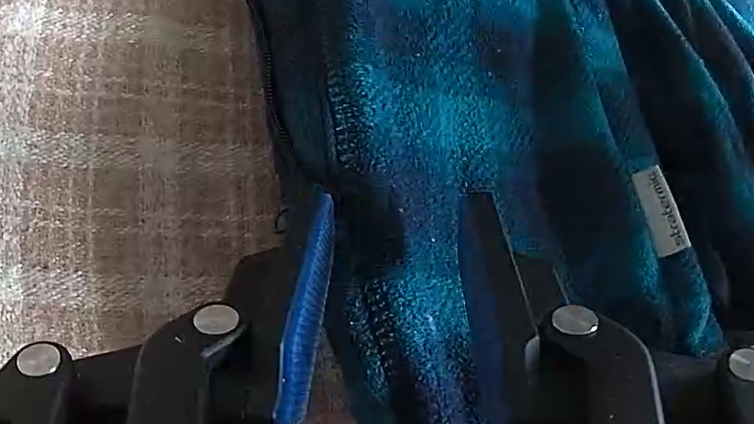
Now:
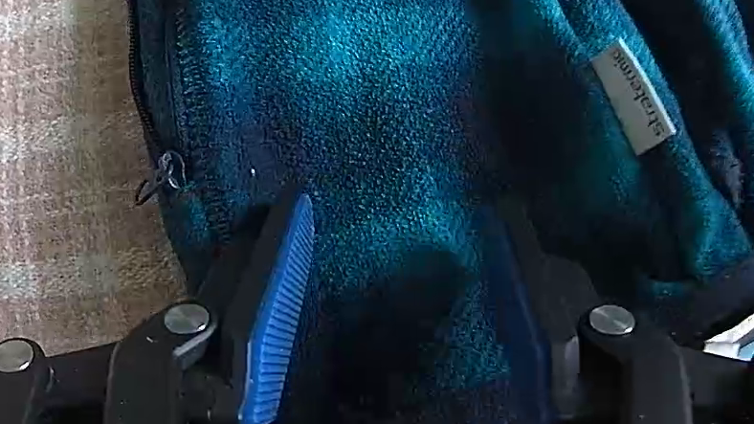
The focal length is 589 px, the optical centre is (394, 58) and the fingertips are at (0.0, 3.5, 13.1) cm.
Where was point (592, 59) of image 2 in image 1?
[633, 176]
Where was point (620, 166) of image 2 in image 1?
[647, 264]
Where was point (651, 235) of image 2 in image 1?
[662, 320]
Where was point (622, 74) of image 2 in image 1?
[655, 192]
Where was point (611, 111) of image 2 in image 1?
[644, 220]
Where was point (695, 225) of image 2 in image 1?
[691, 315]
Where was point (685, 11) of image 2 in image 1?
[696, 139]
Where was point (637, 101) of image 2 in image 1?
[664, 216]
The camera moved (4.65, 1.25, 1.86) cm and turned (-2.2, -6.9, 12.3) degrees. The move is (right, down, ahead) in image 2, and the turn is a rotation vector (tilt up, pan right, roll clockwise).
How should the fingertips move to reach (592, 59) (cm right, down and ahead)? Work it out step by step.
Same point in image 1: (633, 176)
Lens distortion: too large to triangulate
Depth by eye ≈ 14.1 cm
Right of the camera ≈ 4.9 cm
Down from the camera ≈ 0.0 cm
Offset = (right, down, depth) − fingertips = (4.9, 0.0, 14.1) − (0.0, 3.5, 13.1) = (4.9, -3.5, 1.0) cm
Between the fingers? no
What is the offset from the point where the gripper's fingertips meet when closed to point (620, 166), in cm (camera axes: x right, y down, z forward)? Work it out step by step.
Same point in image 1: (647, 264)
Lens distortion: too large to triangulate
Depth by eye ≈ 12.7 cm
Right of the camera ≈ 5.2 cm
Down from the camera ≈ 2.5 cm
Offset = (right, down, depth) − fingertips = (5.2, 2.5, 12.7) − (0.0, 3.5, 13.1) = (5.2, -1.0, -0.4) cm
Between the fingers? no
